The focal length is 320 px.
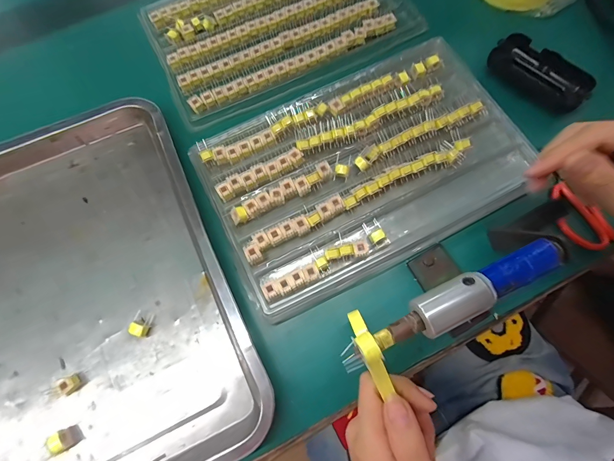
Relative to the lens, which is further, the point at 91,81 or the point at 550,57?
the point at 91,81

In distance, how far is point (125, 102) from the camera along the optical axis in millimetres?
367

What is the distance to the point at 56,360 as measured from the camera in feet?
0.988

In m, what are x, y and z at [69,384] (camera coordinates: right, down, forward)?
(-0.215, 0.140, 0.286)

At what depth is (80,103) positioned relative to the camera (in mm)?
653

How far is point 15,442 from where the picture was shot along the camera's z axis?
0.281 meters

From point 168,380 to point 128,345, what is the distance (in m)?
0.054

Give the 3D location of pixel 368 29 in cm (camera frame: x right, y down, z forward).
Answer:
(7.7, -24.9, 39.2)

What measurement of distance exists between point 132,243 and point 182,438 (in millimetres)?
194

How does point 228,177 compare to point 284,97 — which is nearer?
point 228,177

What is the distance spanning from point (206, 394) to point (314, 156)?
0.254 metres

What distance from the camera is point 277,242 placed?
30.5cm

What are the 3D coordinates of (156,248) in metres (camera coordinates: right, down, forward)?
(-0.158, 0.018, 0.332)

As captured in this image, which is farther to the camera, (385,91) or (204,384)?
(385,91)

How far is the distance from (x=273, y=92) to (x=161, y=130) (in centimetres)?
14.0

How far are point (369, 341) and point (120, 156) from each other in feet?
1.139

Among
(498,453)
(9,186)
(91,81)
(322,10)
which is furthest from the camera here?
(91,81)

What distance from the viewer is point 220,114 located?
1.247 ft

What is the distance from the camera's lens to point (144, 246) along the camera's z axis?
33.4 cm

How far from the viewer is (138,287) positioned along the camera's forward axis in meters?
0.319

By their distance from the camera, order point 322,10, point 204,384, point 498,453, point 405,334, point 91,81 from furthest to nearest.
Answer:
point 91,81, point 322,10, point 498,453, point 204,384, point 405,334

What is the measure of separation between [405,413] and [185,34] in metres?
0.472

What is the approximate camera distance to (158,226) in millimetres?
341
